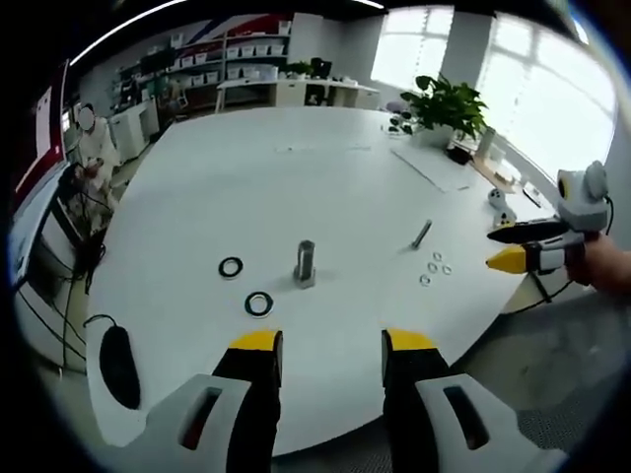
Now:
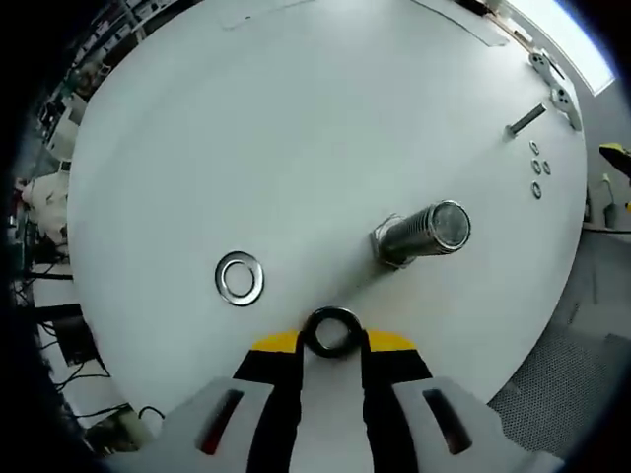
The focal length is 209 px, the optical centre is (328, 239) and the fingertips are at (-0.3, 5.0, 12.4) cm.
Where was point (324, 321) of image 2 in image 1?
[257, 295]
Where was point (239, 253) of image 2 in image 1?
[236, 259]
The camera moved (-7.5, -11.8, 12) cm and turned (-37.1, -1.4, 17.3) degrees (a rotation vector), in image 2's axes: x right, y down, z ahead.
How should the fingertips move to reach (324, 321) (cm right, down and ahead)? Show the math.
Match in image 1: (257, 295)
Lens distortion: small
Corrected for the turn = (257, 295) rotated by (37.1, 1.4, -17.3) degrees = (261, 175)
Parallax in y = 175 - 321 = -146 px
Pixels from centre = 175 - 239 = -64 px
Depth = (focal length * move down - pixels from centre * move ahead) / parallax = (209 * (-11.8) - (-64) * 12) / (-146) = (-2466.2 - (-768)) / (-146) = -1698.2 / (-146) = 11.6 cm
Right of the camera: about -0.3 cm
Down from the camera: about 4.8 cm
Offset = (right, down, depth) - fingertips = (-0.3, 4.8, 11.6) - (-0.3, 5.0, 12.4) = (0.0, -0.2, -0.8) cm
Between the fingers? yes
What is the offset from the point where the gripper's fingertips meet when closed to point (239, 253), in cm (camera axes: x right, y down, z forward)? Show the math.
Match in image 1: (236, 259)
Lens distortion: small
Corrected for the turn = (236, 259) rotated by (37.1, 1.4, -17.3) degrees = (221, 145)
Parallax in y = 145 - 253 = -108 px
Pixels from centre = 145 - 239 = -94 px
Depth = (focal length * move down - pixels from centre * move ahead) / parallax = (209 * (-11.8) - (-94) * 12) / (-108) = (-2466.2 - (-1128)) / (-108) = -1338.2 / (-108) = 12.4 cm
Right of the camera: about -5.7 cm
Down from the camera: about 0.9 cm
Offset = (right, down, depth) - fingertips = (-5.7, 0.9, 12.4) - (-0.3, 5.0, 12.4) = (-5.4, -4.1, 0.0) cm
Between the fingers? no
